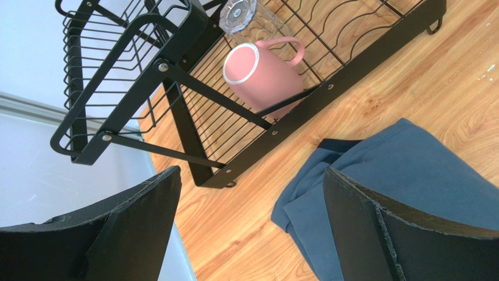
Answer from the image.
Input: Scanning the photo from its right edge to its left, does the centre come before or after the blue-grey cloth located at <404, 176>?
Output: after
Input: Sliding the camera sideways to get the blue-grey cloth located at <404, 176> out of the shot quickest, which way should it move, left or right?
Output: left
